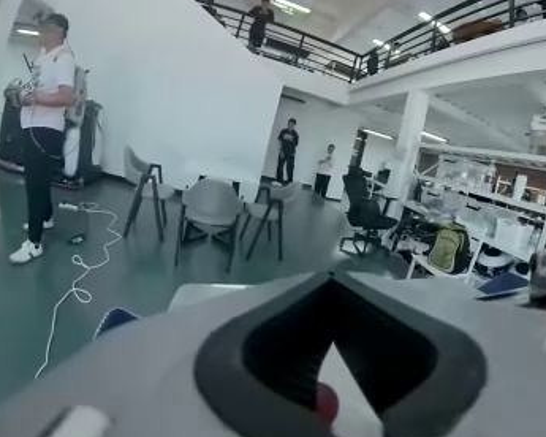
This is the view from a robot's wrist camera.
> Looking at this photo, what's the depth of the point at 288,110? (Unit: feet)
about 17.4 ft
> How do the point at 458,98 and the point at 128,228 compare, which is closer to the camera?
the point at 128,228
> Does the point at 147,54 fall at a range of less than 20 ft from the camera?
yes
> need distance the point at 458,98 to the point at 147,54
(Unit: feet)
about 16.0 ft
